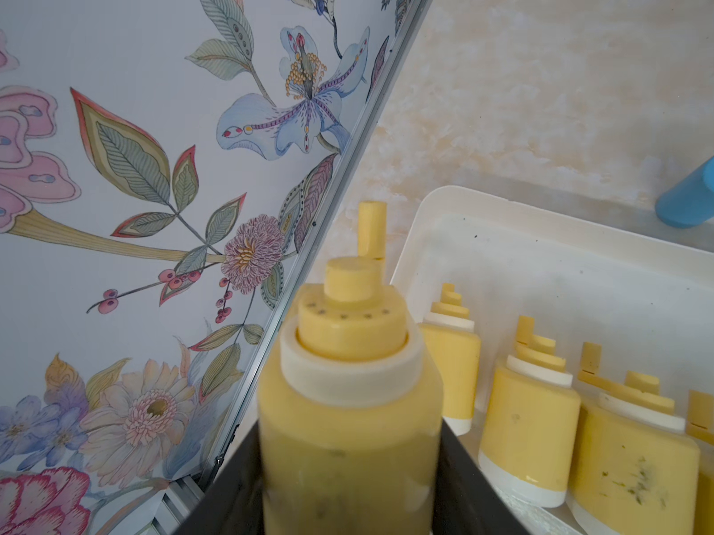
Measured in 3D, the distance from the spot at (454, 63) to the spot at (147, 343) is 16.1 inches.
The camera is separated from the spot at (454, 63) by 12.8 inches.
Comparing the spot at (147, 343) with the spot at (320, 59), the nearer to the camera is the spot at (147, 343).
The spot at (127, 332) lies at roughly 10.1 inches from the camera.
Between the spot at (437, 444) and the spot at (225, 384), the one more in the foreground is the spot at (437, 444).
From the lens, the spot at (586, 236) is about 9.2 inches away.
